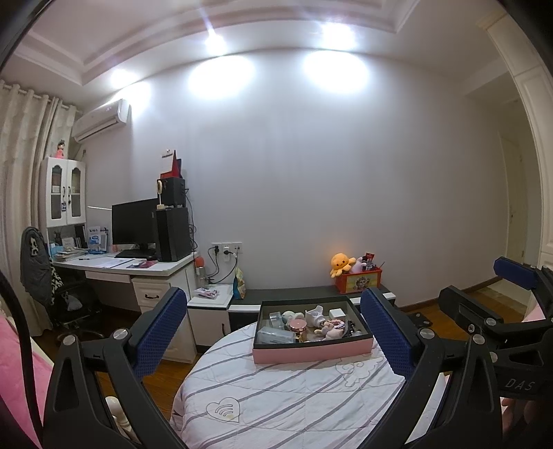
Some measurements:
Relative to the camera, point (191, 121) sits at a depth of 1.6 m.
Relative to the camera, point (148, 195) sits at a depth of 1.6 m.
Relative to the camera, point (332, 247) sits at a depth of 1.6 m.
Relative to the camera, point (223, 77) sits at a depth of 1.5 m.
